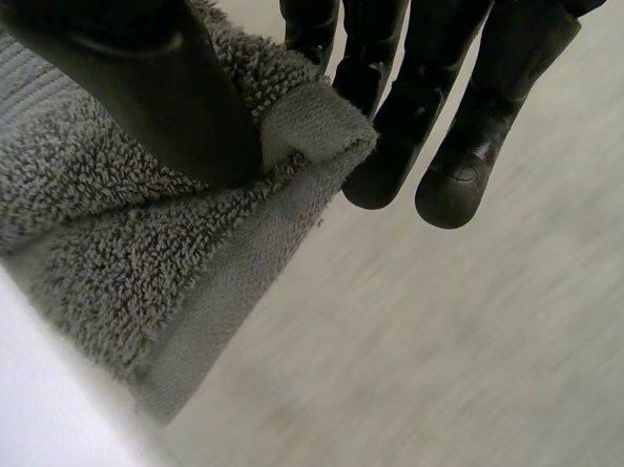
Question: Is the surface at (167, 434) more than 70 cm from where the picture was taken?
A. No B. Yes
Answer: A. No

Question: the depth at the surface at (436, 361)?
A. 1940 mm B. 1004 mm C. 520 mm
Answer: C. 520 mm

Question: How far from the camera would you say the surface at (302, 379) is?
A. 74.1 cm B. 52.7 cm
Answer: B. 52.7 cm

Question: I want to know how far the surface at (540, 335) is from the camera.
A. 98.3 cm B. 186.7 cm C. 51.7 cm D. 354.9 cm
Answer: C. 51.7 cm

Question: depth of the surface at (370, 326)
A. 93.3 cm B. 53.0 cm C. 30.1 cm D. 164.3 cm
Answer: B. 53.0 cm

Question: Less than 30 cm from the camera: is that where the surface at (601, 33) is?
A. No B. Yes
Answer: A. No

